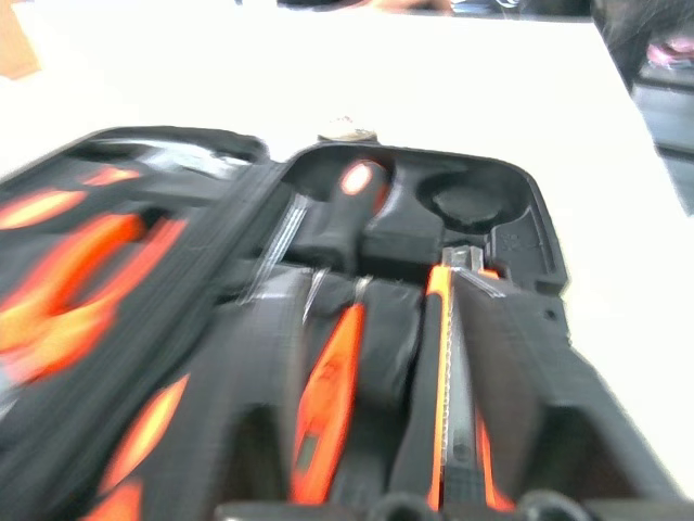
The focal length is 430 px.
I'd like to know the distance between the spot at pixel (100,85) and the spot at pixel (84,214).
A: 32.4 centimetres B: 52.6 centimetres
A
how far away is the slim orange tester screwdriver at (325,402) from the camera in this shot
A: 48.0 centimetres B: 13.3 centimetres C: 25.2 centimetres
B
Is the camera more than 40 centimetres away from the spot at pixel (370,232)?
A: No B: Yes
A
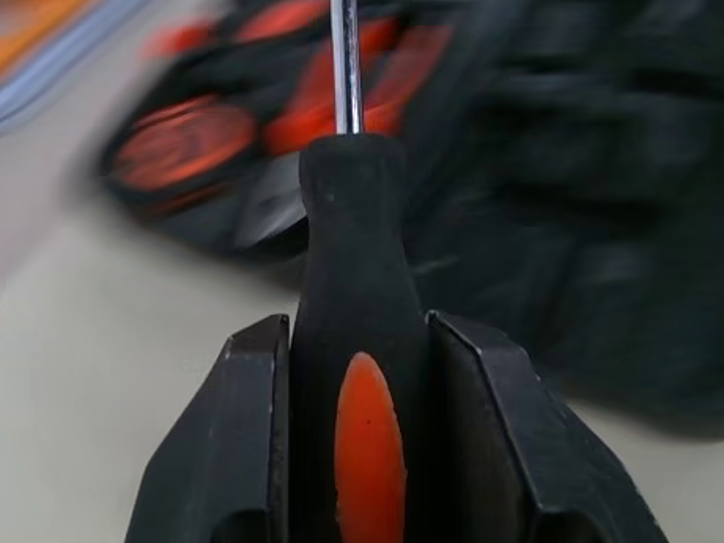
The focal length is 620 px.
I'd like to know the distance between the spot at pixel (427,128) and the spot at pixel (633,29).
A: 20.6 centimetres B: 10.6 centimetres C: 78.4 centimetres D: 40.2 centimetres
B
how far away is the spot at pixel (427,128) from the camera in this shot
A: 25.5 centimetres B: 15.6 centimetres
A
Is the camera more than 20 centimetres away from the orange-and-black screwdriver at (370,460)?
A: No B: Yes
A
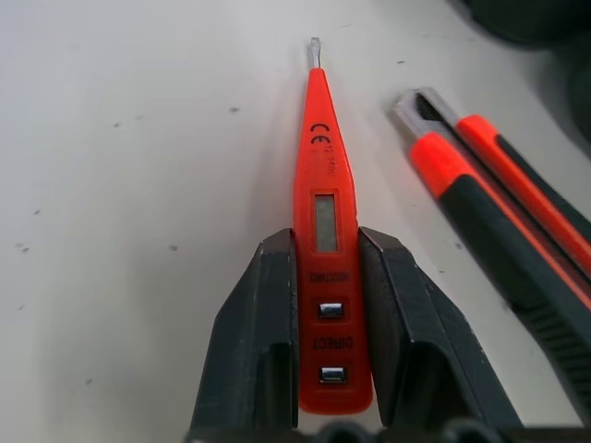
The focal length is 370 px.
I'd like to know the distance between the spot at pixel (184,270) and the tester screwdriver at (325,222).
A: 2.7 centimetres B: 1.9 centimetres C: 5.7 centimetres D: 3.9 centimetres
D
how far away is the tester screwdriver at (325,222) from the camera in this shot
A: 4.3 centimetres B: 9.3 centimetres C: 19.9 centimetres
B
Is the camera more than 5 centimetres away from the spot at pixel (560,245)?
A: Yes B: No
A
